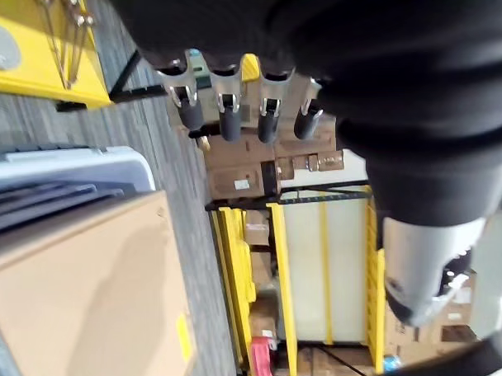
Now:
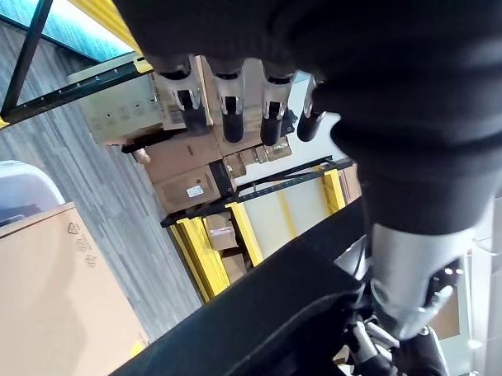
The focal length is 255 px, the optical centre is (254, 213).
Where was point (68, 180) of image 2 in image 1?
[142, 155]
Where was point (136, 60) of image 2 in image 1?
hidden
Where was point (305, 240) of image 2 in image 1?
moved
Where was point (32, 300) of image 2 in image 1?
[129, 265]
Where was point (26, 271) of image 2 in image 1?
[129, 242]
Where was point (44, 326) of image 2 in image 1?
[132, 286]
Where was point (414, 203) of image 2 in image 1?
on the gripper
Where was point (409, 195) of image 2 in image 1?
on the gripper
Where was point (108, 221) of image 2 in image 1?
hidden
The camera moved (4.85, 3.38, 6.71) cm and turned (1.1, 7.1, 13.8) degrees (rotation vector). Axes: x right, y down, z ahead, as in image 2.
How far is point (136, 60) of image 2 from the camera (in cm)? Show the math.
In image 1: hidden, so can't triangulate
Depth ≈ 64.0 cm
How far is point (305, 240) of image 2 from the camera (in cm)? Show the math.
In image 1: it moved, so can't triangulate
Depth ≈ 14.8 cm
